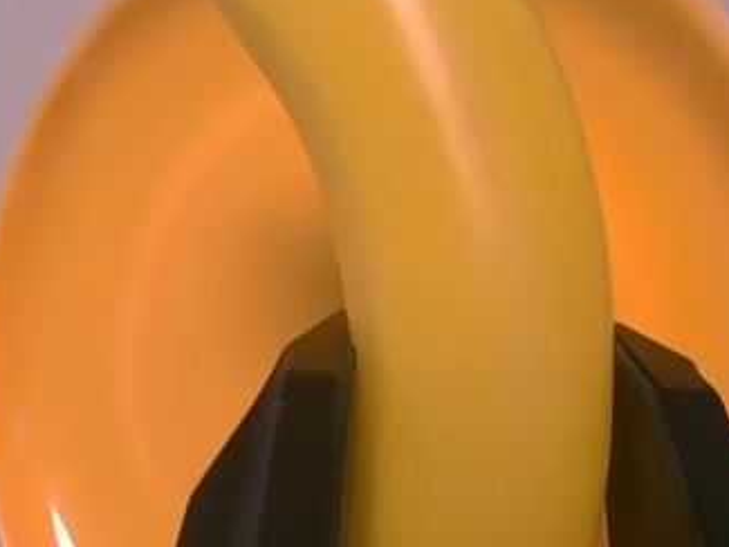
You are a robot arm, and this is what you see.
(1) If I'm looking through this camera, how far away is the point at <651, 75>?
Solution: Its depth is about 15.6 cm.
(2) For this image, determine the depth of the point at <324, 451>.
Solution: Close to 9.1 cm.
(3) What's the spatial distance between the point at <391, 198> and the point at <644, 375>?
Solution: Roughly 3.8 cm in a straight line.
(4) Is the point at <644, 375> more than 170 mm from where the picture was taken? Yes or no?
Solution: No.
